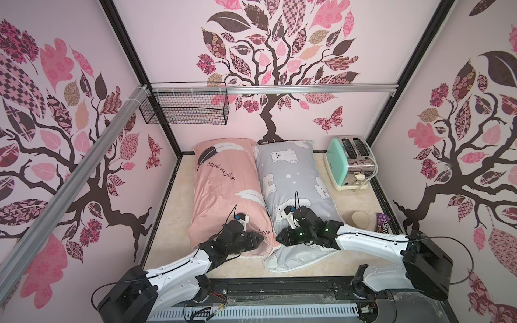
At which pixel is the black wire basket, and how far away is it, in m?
(199, 104), 0.980 m
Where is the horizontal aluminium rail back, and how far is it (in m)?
(192, 89), 0.927 m
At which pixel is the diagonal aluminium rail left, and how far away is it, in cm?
(140, 94), 84.6 cm
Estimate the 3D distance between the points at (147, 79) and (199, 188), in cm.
55.2
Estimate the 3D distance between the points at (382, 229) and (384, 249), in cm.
48.7
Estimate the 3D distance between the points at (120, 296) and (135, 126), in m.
0.671
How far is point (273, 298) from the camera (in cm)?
73.7
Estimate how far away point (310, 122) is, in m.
1.145
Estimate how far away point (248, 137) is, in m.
1.207
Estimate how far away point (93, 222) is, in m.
0.649
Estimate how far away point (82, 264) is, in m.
0.610
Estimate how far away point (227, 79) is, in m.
0.924
